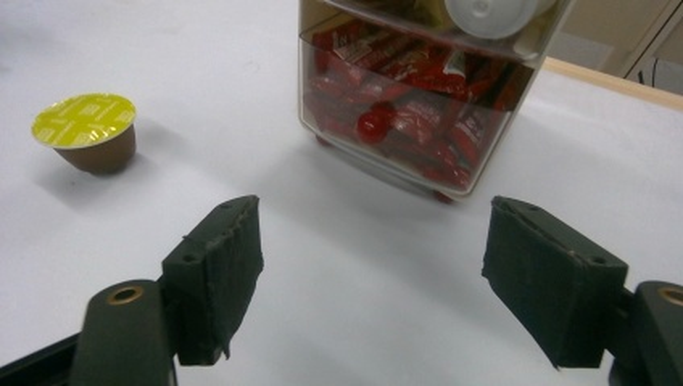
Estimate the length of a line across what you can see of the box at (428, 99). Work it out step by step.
Physical size: about 12.6 cm
Edge pixels: (300, 99), (522, 99)
Apparent size = 522 - 300 = 222 px
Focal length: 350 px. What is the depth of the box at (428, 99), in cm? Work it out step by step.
Distance = focal length * physical size / apparent size = 350 * 12.6 / 222 = 19.9 cm
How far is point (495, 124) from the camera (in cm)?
17.0
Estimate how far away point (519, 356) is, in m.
0.17
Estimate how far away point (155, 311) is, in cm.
6.0
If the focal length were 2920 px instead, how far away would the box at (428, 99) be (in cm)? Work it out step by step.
Distance = focal length * physical size / apparent size = 2920 * 12.6 / 222 = 165.7 cm
